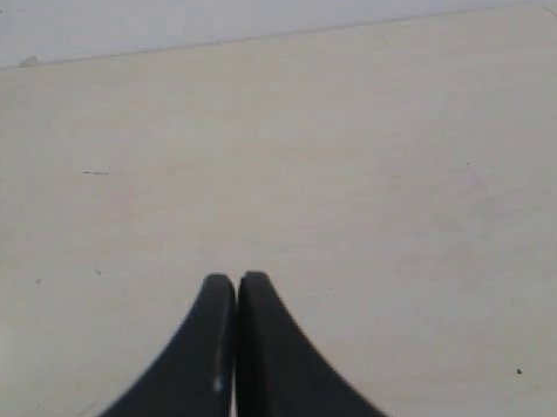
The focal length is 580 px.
Depth ordering question: the surface at (187, 9) in front of the surface at (208, 416) relative to the camera?
A. Yes
B. No
=> B.
Give the 3D distance separating the surface at (208, 416) and the surface at (517, 142).
A. 0.450 m
B. 0.112 m
C. 0.056 m
D. 0.224 m
=> A.
The surface at (454, 101) and the surface at (155, 371): which of them is farther from the lens?
A. the surface at (155, 371)
B. the surface at (454, 101)
=> B.
Looking at this photo, what's the depth of the surface at (517, 142)?
A. 0.468 m
B. 0.220 m
C. 2.123 m
D. 0.997 m
=> A.
